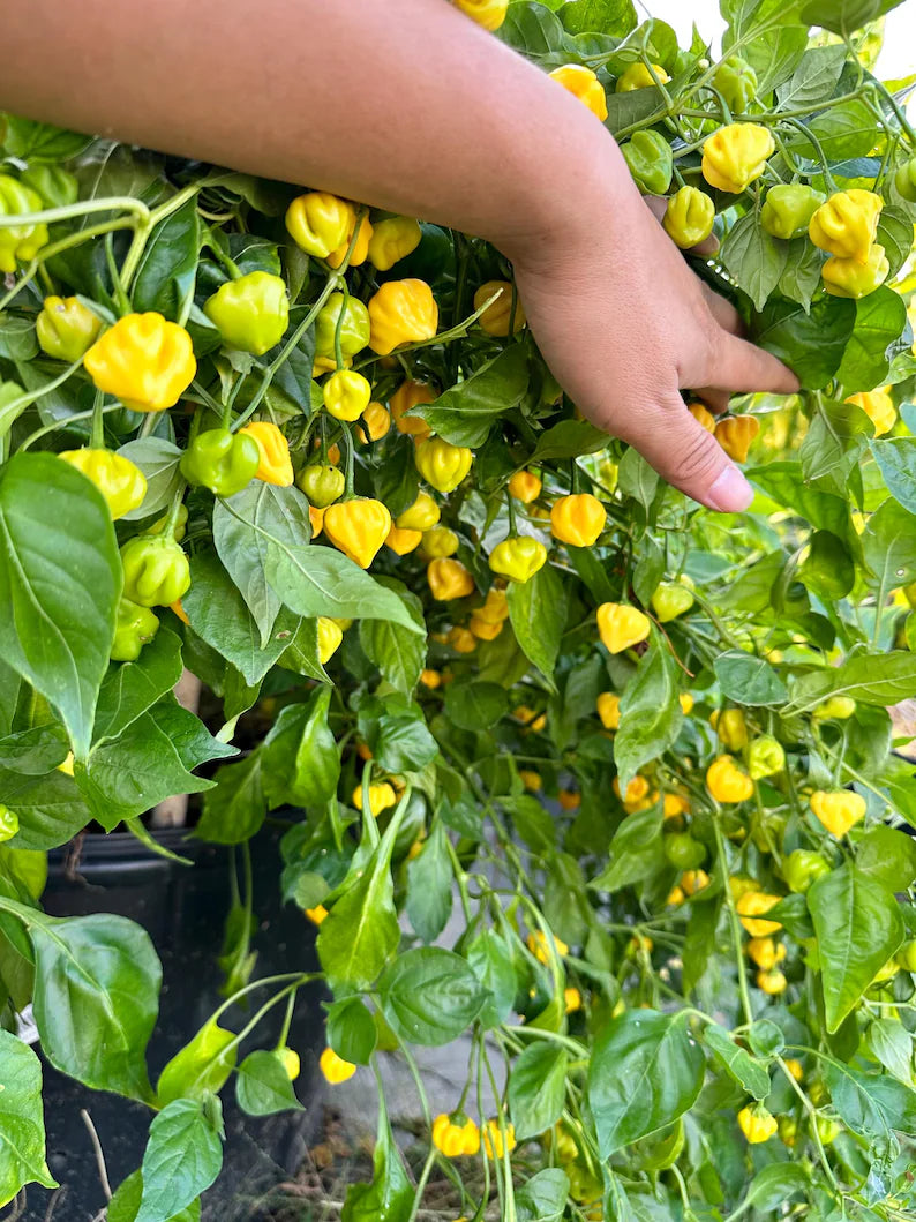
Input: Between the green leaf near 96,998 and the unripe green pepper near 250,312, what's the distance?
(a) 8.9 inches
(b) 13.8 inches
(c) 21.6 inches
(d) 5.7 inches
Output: b
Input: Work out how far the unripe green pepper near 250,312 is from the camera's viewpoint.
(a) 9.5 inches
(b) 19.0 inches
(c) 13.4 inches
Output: b
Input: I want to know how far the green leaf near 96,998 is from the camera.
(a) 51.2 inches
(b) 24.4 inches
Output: b
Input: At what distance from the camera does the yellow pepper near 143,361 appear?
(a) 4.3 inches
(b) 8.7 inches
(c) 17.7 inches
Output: c
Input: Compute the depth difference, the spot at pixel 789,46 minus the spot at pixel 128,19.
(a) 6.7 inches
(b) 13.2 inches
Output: a
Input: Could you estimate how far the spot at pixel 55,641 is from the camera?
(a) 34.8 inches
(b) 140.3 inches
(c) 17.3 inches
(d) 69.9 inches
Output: c
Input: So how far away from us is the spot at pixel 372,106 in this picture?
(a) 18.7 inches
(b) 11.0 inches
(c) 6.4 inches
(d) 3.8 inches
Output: a
